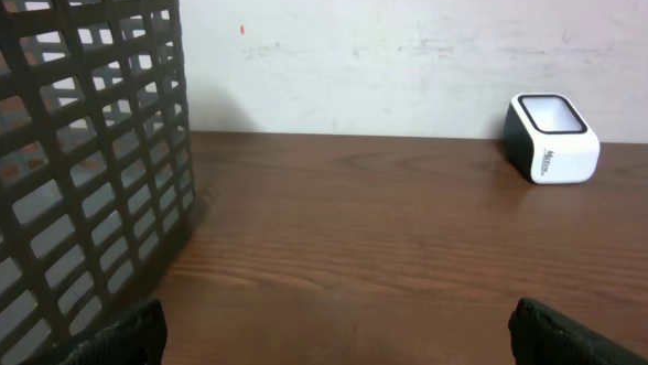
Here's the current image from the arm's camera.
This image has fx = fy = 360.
Estimate the straight-line distance from the gripper tips to the grey lattice basket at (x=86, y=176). around 20 cm
